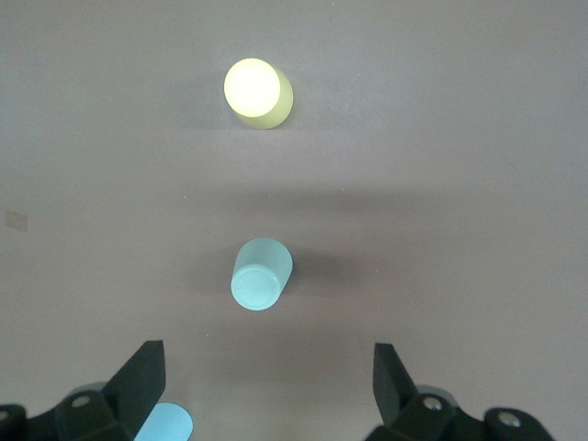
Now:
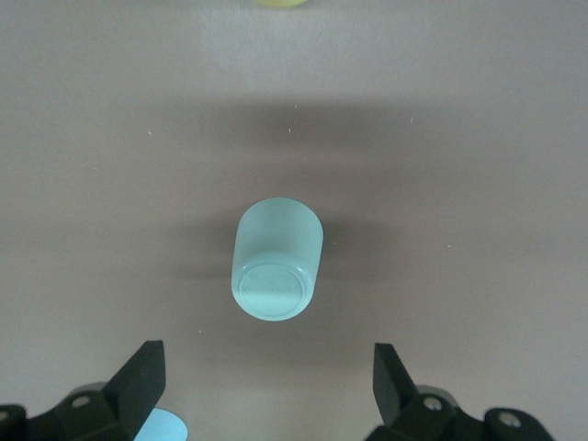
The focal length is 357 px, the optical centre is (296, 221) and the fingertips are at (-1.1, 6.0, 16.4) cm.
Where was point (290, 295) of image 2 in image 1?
[266, 292]
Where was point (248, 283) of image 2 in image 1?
[240, 283]
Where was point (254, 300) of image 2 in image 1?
[244, 295]
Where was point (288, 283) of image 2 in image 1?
[265, 284]
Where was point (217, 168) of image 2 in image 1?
[223, 219]
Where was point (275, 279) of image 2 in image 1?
[257, 281]
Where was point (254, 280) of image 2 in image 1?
[244, 281]
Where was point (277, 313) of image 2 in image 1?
[258, 304]
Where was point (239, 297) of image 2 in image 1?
[234, 292]
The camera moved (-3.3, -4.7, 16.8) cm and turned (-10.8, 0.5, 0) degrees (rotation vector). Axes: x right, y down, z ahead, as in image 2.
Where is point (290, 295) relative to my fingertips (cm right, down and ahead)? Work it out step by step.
Match in image 1: (266, 292)
Lens distortion: small
Corrected for the turn = (266, 292) rotated by (10.8, -0.5, 0) degrees = (263, 224)
Shift in y = 224 - 295 = -71 px
Pixels from centre = 224 - 221 = 3 px
Depth = (focal length * move down - pixels from centre * move ahead) / shift = (357 * (-4.7) - 3 * 16.8) / (-71) = (-1677.9 - 50.4) / (-71) = -1728.3 / (-71) = 24.3 cm
Right of the camera = (x - centre x) * depth / focal length = (290 - 296) * 24.3 / 357 = -0.4 cm
Down from the camera = (y - centre y) * depth / focal length = (295 - 221) * 24.3 / 357 = 5.0 cm
From the fingertips = (right, down, depth) - fingertips = (-0.4, 5.0, 24.3) - (-1.1, 6.0, 16.4) = (0.7, -1.0, 7.9) cm
Between the fingers? no
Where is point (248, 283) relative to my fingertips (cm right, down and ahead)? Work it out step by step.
Match in image 1: (240, 283)
Lens distortion: small
Corrected for the turn = (240, 283) rotated by (10.8, -0.5, 0) degrees = (238, 215)
Shift in y = 215 - 283 = -68 px
Pixels from centre = 215 - 221 = -6 px
Depth = (focal length * move down - pixels from centre * move ahead) / shift = (357 * (-4.7) - (-6) * 16.8) / (-68) = (-1677.9 - (-100.8)) / (-68) = -1577.1 / (-68) = 23.2 cm
Right of the camera = (x - centre x) * depth / focal length = (248 - 296) * 23.2 / 357 = -3.1 cm
Down from the camera = (y - centre y) * depth / focal length = (283 - 221) * 23.2 / 357 = 4.0 cm
From the fingertips = (right, down, depth) - fingertips = (-3.1, 4.0, 23.2) - (-1.1, 6.0, 16.4) = (-2.0, -2.0, 6.8) cm
Between the fingers? no
